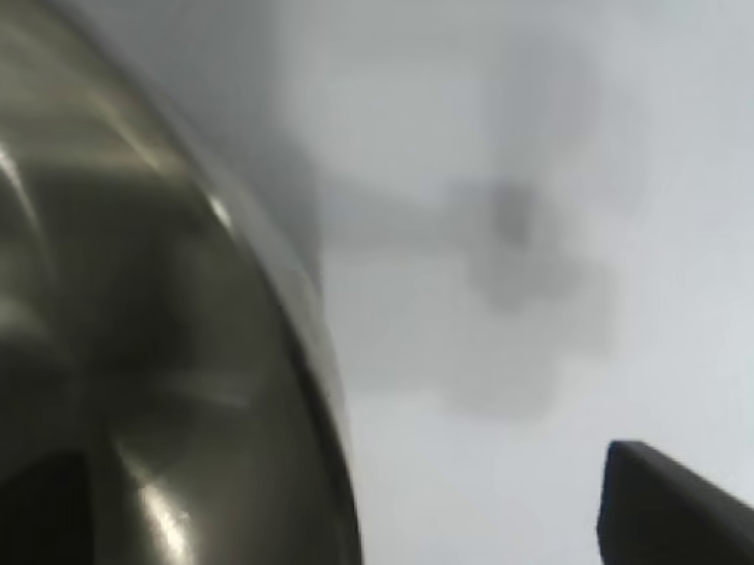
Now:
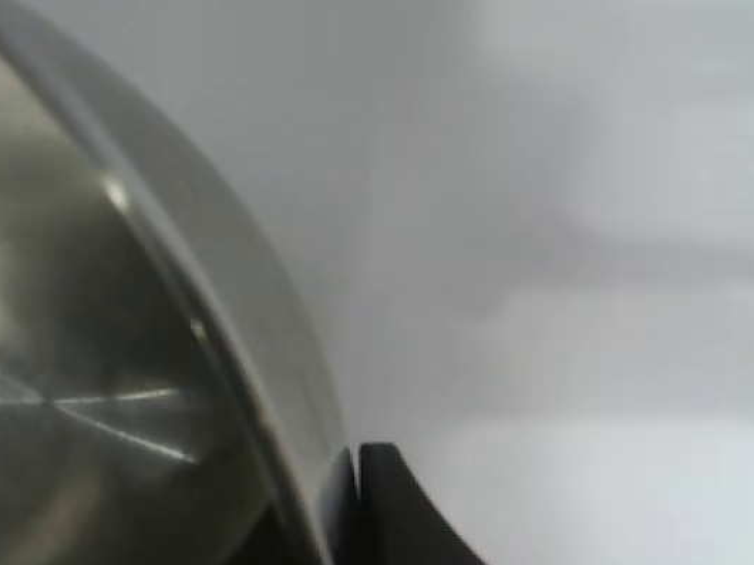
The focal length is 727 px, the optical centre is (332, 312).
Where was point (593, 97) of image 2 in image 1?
[276, 128]
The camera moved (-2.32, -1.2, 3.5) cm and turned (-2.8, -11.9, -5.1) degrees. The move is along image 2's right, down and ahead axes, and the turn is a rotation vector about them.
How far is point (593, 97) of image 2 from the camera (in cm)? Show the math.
Same point in image 1: (276, 128)
Lens distortion: small
Without the rotation = (276, 128) rotated by (2.8, 11.9, 5.1) degrees = (446, 90)
Disparity in x = 446 - 593 = -147 px
Pixels from centre = 446 - 332 = 114 px
Depth = (focal length * move right - pixels from centre * move ahead) / disparity = (727 * (-2.32) - 114 * 3.5) / (-147) = (-1686.64 - 399) / (-147) = -2085.64 / (-147) = 14.2 cm
